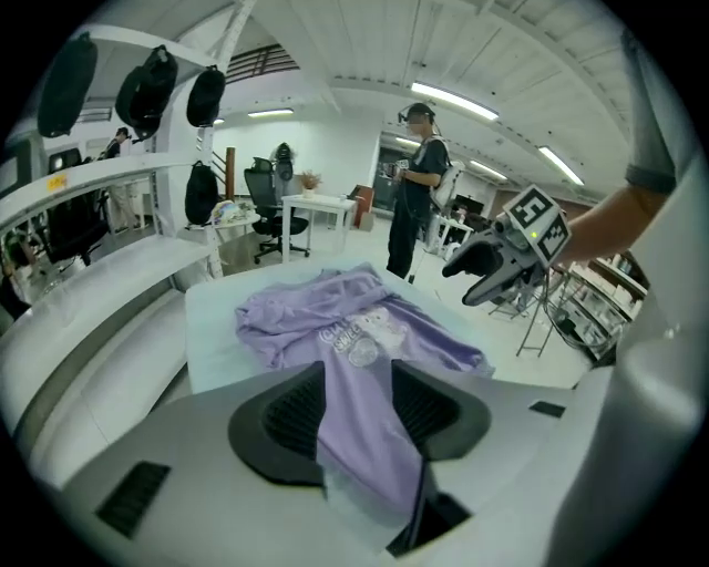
* **the person at pixel (420, 189) depth (m):** 1.11
* **distance from the spot at (315, 187) to the spot at (505, 285) (m):** 1.63
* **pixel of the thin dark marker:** Not in this picture.
